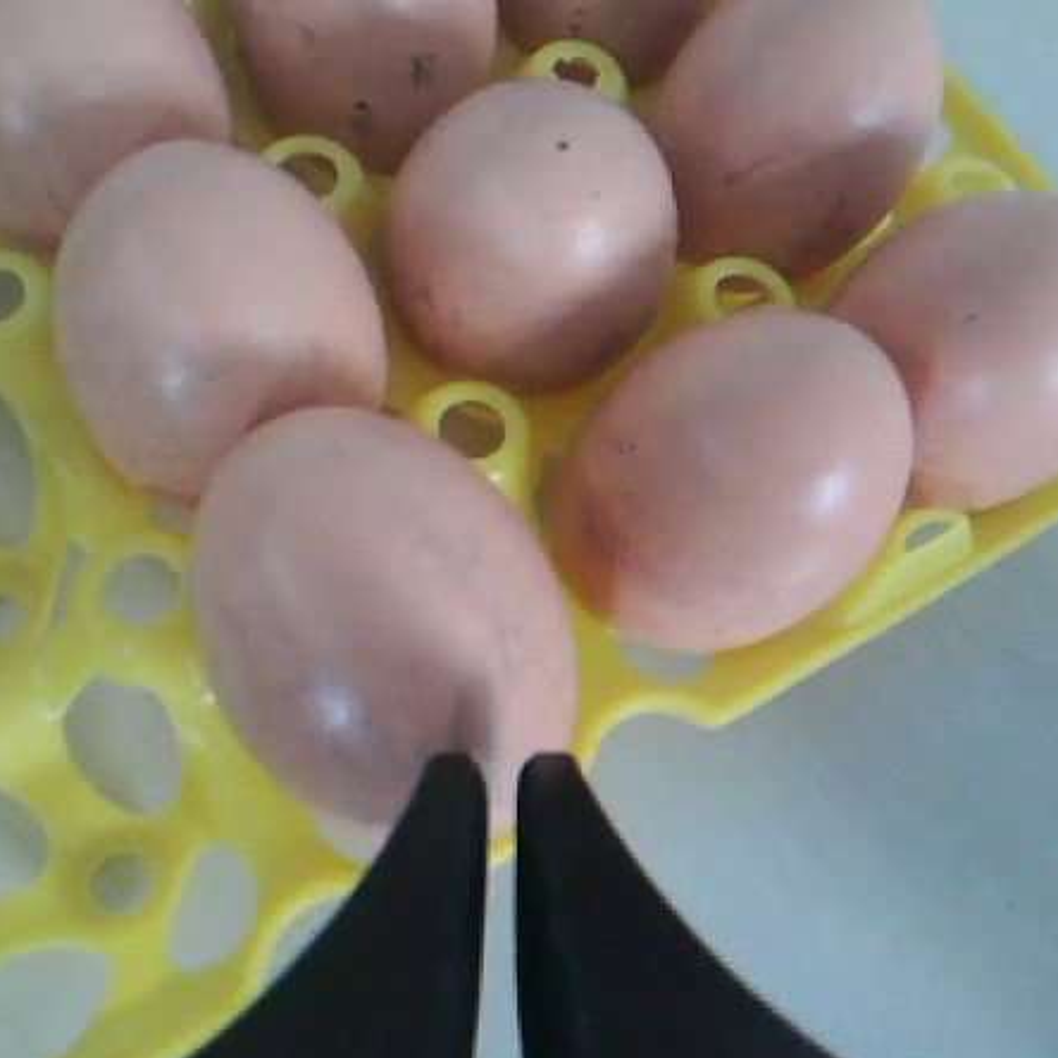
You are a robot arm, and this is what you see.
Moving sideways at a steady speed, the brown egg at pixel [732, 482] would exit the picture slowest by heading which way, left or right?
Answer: left
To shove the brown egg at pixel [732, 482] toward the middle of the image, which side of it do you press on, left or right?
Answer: right
